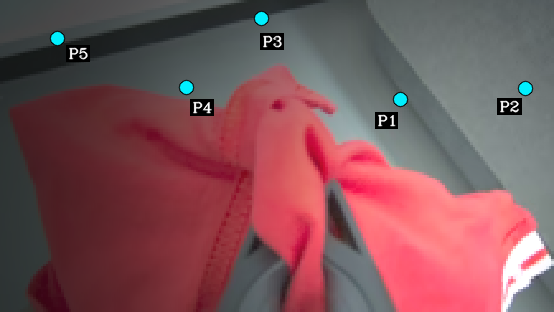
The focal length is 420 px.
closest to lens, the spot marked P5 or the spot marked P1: spot marked P5
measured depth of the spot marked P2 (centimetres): 37
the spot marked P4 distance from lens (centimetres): 55
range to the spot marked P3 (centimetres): 64
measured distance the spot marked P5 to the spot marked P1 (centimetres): 46
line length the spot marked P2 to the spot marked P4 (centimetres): 39
